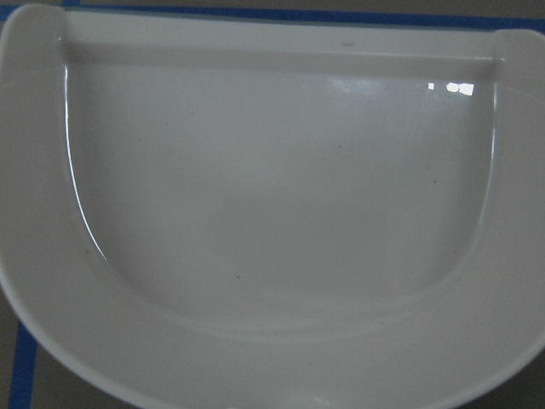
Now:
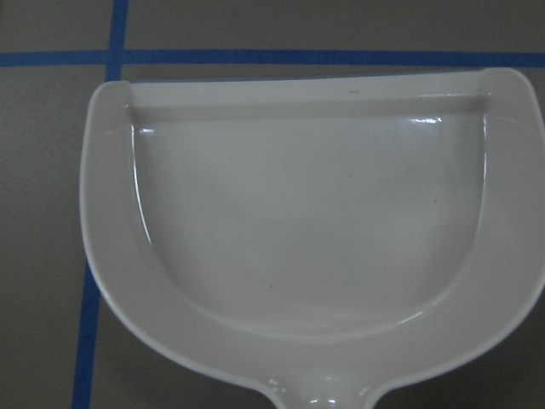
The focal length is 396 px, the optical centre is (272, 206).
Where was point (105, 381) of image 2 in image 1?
[51, 396]
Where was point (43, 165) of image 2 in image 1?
out of view
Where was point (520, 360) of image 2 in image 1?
[531, 369]
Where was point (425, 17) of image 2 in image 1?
out of view
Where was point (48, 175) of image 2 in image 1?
out of view
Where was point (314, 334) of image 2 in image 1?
[299, 341]
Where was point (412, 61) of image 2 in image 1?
[414, 26]
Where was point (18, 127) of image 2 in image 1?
out of view
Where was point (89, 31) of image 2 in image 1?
out of view
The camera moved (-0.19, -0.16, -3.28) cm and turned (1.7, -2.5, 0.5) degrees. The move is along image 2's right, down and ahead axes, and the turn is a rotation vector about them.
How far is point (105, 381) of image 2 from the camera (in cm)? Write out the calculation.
Same point in image 1: (51, 396)
Lens distortion: small
Without the rotation = (51, 396) rotated by (-1.7, 2.5, -0.5) degrees = (72, 408)
Disparity in x = 72 - 105 = -33 px
Pixels from centre = 72 - 272 = -200 px
Depth = (focal length · move right - pixels from centre · move ahead) / disparity = (396 · (-0.19) - (-200) · (-3.28)) / (-33) = (-75.24 - 656) / (-33) = -731.24 / (-33) = 22.2 cm
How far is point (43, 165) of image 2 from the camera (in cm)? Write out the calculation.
Same point in image 1: out of view, so can't triangulate
Estimated depth ≈ 24.2 cm
